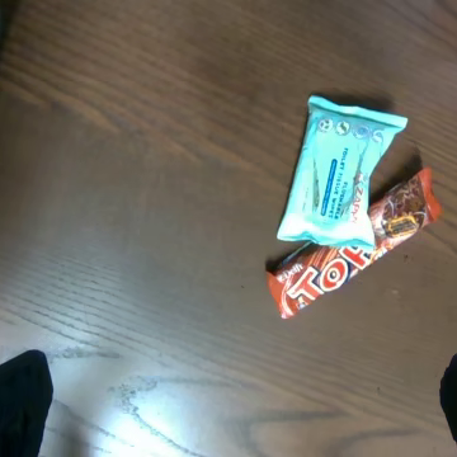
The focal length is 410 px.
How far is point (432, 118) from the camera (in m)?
0.398
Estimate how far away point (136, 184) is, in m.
0.354
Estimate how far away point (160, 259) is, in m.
0.362
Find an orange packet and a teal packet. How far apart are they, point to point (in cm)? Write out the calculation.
Orange packet: at (321, 267), depth ≈ 36.1 cm
Teal packet: at (352, 132), depth ≈ 34.6 cm
Offset across the image ≈ 11.6 cm
Depth offset = 36.1 - 34.6 = 1.5 cm
Straight-line distance = √(offset across the image² + depth offset²) = √(11.6² + 1.5²) = 11.7 cm
